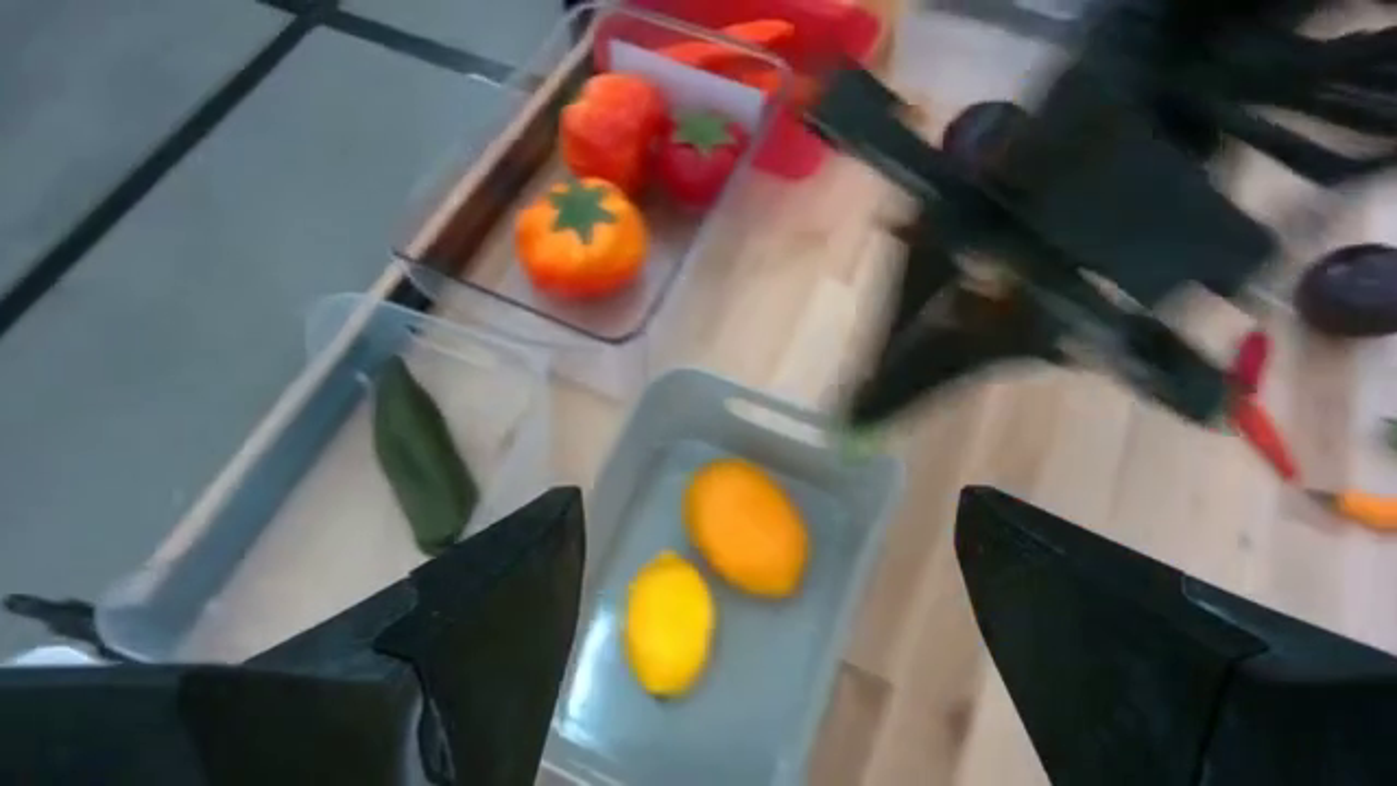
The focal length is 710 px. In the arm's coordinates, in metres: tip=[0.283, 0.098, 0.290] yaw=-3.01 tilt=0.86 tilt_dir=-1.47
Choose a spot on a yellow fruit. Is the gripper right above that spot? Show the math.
Yellow fruit: at (749, 536)
Going straight down, the gripper lands at: (708, 714)
Offset right in the picture ≈ 0.018 m
Offset up in the picture ≈ 0.078 m
Picture right, in the arm's axes = (cos(yaw), sin(yaw)) = (cos(-3.01), sin(-3.01)) = (-0.991, -0.131)
Picture up, in the arm's axes = (-sin(yaw), cos(yaw)) = (0.131, -0.991)
Move = offset right × picture right + offset up × picture up = 0.018 × (-0.991, -0.131) + 0.078 × (0.131, -0.991) = (-0.008, -0.080) m
New position = tip + move = (0.283, 0.098) + (-0.008, -0.080) = (0.275, 0.018) m
Distance to move = √((-0.008)² + (-0.080)²) = 0.080 m
Lined up (within 0.02 m)? 0.080 ≥ 0.02, so no
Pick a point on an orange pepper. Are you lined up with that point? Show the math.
Orange pepper: at (579, 230)
Going straight down, the gripper lands at: (708, 714)
Offset right in the picture ≈ -0.081 m
Offset up in the picture ≈ 0.263 m
Picture right, in the arm's axes = (cos(yaw), sin(yaw)) = (cos(-3.01), sin(-3.01)) = (-0.991, -0.131)
Picture up, in the arm's axes = (-sin(yaw), cos(yaw)) = (0.131, -0.991)
Move = offset right × picture right + offset up × picture up = -0.081 × (-0.991, -0.131) + 0.263 × (0.131, -0.991) = (0.115, -0.250) m
New position = tip + move = (0.283, 0.098) + (0.115, -0.250) = (0.398, -0.152) m
Distance to move = √(0.115² + (-0.250)²) = 0.275 m
Lined up (within 0.02 m)? 0.275 ≥ 0.02, so no
